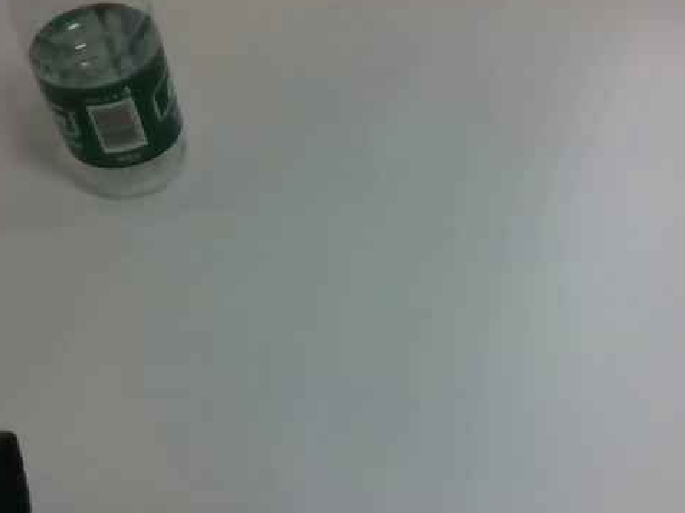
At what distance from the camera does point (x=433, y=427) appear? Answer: Approximately 359 mm.
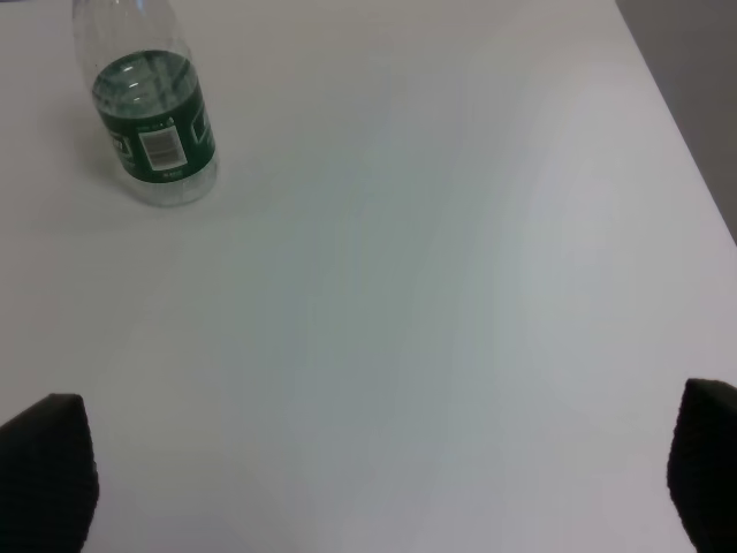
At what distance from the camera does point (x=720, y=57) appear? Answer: Approximately 713 mm.
